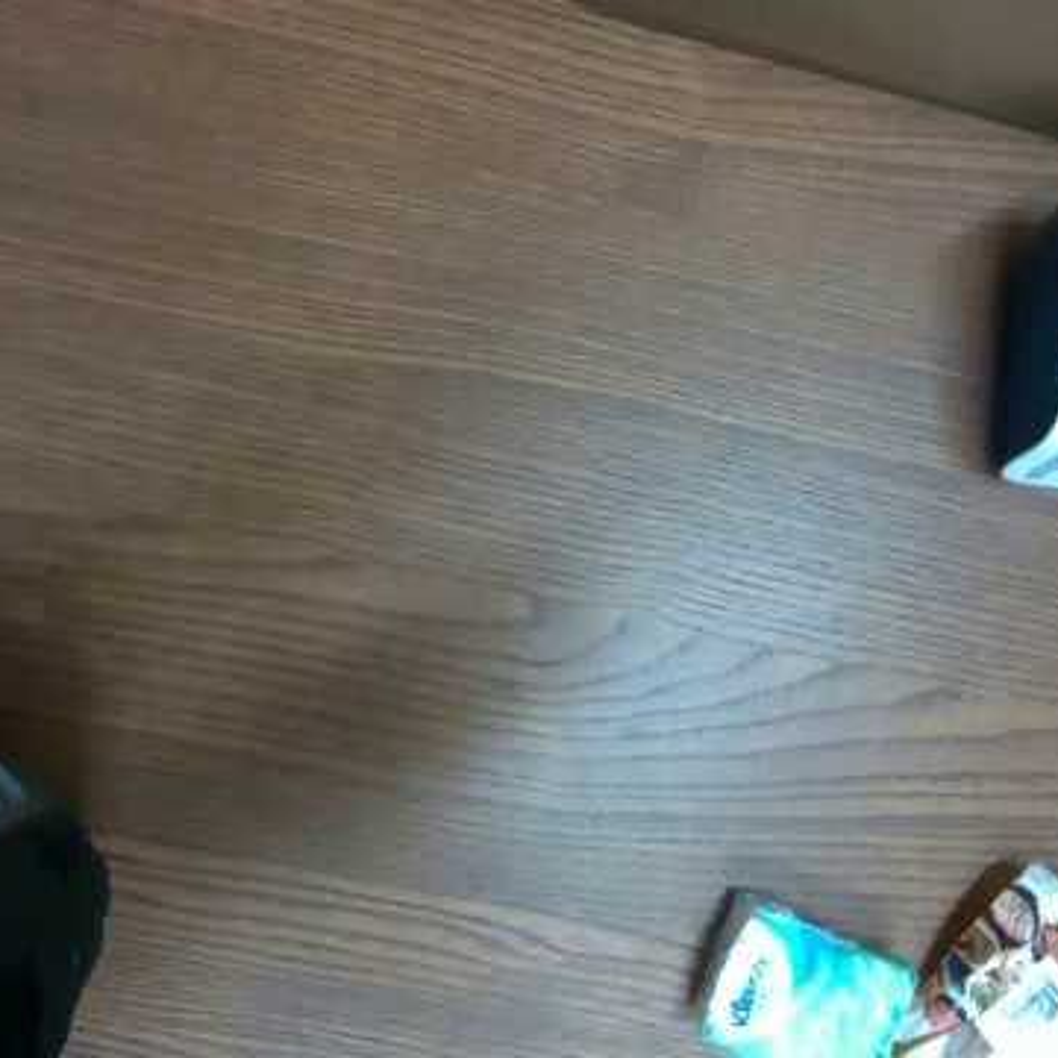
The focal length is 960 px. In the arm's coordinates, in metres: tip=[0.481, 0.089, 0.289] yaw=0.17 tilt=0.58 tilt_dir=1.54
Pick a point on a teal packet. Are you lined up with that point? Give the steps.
Teal packet: pixel (803, 997)
Where the gripper would land: (491, 692)
Offset right in the image ≈ 0.120 m
Offset up in the image ≈ -0.113 m
Image right, in the arm's axes = (cos(yaw), sin(yaw)) = (cos(0.17), sin(0.17)) = (0.986, 0.169)
Image up, in the arm's axes = (-sin(yaw), cos(yaw)) = (-0.169, 0.986)
Move = offset right × image right + offset up × image up = 0.120 × (0.986, 0.169) + (-0.113) × (-0.169, 0.986) = (0.137, -0.091) m
Target = tip + move = (0.481, 0.089) + (0.137, -0.091) = (0.618, -0.002) m
Distance to move = √(0.137² + (-0.091)²) = 0.164 m
Lined up (within 0.02 m)? 0.164 ≥ 0.02, so no
